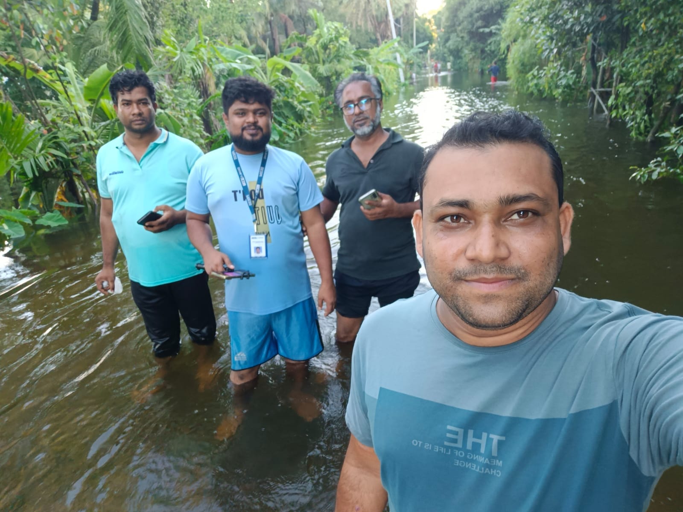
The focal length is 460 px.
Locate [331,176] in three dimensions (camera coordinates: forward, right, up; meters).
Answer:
(3.50, -0.08, 0.60)

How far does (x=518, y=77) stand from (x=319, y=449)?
23.4 m

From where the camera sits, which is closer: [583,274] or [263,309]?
[263,309]

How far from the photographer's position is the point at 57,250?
7148 mm

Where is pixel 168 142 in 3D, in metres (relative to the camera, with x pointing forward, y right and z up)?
(3.45, -1.29, 0.85)

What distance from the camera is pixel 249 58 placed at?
13.9 meters

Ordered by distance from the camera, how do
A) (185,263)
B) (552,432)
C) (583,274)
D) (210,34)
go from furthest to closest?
(210,34)
(583,274)
(185,263)
(552,432)

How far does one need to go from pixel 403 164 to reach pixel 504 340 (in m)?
2.19

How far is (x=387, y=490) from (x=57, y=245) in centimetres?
764

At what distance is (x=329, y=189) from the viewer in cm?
364

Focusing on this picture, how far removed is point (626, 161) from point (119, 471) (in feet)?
32.5

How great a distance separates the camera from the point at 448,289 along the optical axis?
4.02 feet

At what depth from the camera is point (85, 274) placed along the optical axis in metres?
6.25

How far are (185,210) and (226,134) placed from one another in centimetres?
884

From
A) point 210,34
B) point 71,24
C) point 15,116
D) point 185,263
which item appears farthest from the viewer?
point 210,34

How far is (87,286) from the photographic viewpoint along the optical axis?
5.85m

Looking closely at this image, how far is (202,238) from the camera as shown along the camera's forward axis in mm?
3061

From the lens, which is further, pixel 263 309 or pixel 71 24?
pixel 71 24

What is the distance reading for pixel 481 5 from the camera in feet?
141

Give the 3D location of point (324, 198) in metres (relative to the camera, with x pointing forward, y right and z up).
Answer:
(3.73, -0.14, 0.46)

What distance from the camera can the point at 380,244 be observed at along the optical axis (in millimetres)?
3361

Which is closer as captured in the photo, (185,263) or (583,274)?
(185,263)

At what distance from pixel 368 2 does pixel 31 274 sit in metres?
47.0
